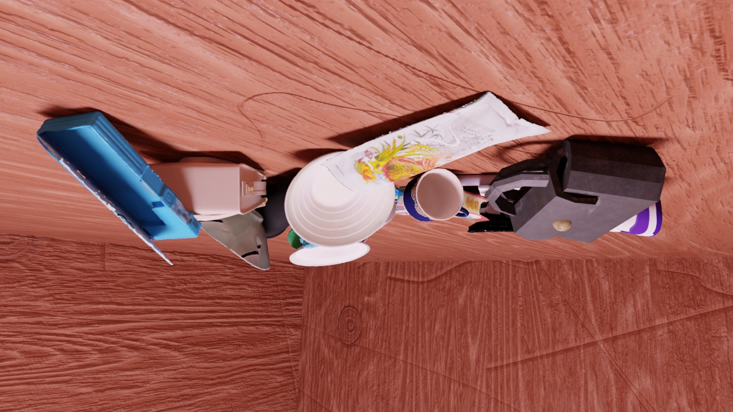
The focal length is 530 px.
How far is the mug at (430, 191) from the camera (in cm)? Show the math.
Edge pixels: (403, 195), (464, 195)
Real size ≈ 10.5 cm
Size in pixels = 464 − 403 = 61 px
Distance from the camera = focal length × real size / size in pixels = 530 × 10.5 / 61 = 91.2 cm
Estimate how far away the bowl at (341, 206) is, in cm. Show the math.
Edge pixels: (284, 199), (394, 199)
Real size ≈ 17.6 cm
Size in pixels = 394 − 284 = 110 px
Distance from the camera = focal length × real size / size in pixels = 530 × 17.6 / 110 = 84.8 cm
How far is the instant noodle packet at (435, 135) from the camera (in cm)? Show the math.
Edge pixels: (331, 173), (514, 114)
Real size ≈ 24.7 cm
Size in pixels = √((514 − 331)² + (173 − 114)²) = 192 px
Distance from the camera = focal length × real size / size in pixels = 530 × 24.7 / 192 = 68.2 cm
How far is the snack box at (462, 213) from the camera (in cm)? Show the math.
Edge pixels: (395, 198), (486, 203)
Real size ≈ 17.8 cm
Size in pixels = √((486 − 395)² + (203 − 198)²) = 91 px
Distance from the camera = focal length × real size / size in pixels = 530 × 17.8 / 91 = 103.7 cm
